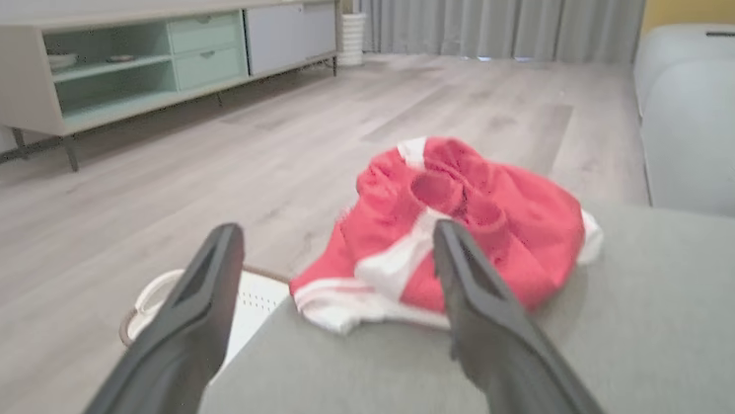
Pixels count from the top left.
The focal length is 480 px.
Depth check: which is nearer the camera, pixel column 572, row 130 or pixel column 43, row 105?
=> Pixel column 43, row 105.
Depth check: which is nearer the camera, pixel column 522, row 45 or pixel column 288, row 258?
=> Pixel column 288, row 258.
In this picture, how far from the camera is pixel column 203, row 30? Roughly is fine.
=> 7 ft.
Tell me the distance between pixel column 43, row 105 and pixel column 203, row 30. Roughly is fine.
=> 3 ft.
